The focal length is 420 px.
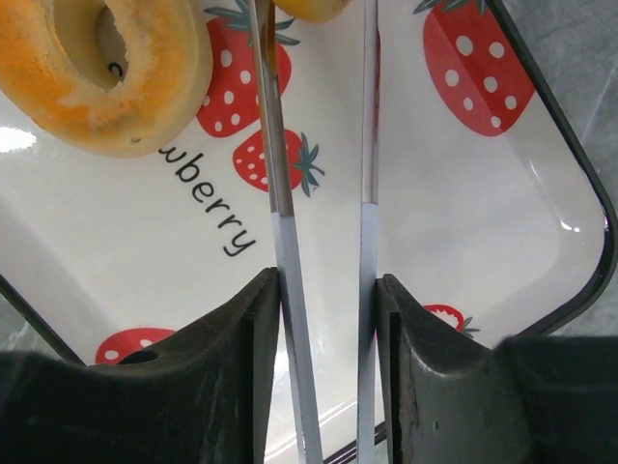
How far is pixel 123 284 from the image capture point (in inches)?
8.81

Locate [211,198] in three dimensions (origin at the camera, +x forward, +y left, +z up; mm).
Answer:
(213, 48, 17)

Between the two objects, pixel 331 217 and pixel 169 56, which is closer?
pixel 169 56

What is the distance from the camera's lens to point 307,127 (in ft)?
0.67

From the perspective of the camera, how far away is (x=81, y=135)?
0.560 ft

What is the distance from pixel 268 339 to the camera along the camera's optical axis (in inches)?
4.77

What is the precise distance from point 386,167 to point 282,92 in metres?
0.06

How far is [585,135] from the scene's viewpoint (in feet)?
0.66

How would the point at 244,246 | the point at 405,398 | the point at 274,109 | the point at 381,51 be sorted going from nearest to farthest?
the point at 405,398, the point at 274,109, the point at 381,51, the point at 244,246

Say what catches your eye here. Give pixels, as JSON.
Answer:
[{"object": "ring-shaped fake bagel", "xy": [90, 68]}]

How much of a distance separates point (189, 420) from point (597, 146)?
0.23 m

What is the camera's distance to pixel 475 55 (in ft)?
0.63

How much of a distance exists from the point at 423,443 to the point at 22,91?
184 mm

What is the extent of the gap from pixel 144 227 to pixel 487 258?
176 mm

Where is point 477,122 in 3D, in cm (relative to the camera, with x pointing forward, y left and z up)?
(19.9, -8.3, 5.4)

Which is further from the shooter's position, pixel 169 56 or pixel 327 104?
pixel 327 104

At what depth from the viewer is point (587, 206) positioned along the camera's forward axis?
0.20 metres

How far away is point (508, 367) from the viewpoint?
3.6 centimetres
